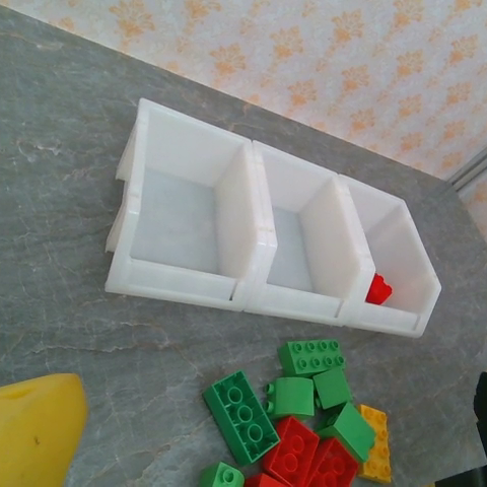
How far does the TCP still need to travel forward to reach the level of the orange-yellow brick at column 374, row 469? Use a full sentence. Along where the gripper points, the separation between its tips and the orange-yellow brick at column 374, row 469 is 16.6 centimetres.
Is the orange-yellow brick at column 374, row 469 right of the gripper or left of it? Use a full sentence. Relative to the end effector, the orange-yellow brick at column 374, row 469 falls on the right.
